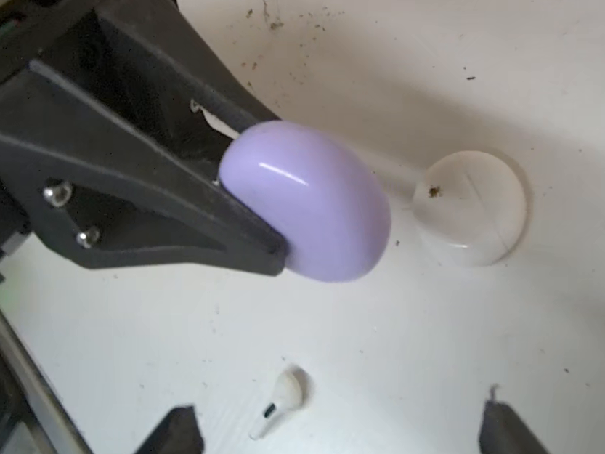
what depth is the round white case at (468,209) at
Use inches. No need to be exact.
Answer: Approximately 9 inches.
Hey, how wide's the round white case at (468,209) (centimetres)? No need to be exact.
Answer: I'd put it at 5 centimetres.
